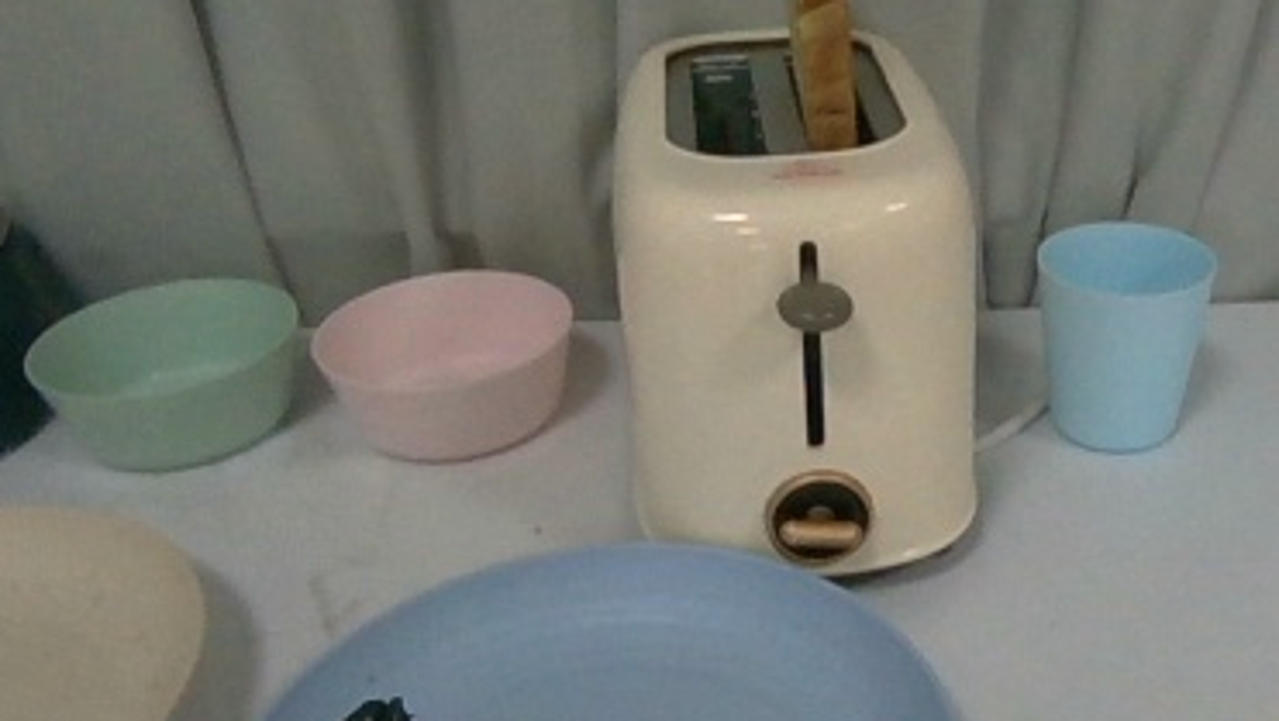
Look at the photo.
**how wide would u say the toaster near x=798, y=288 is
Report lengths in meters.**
0.126 m

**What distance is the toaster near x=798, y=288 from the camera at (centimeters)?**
45.6 cm

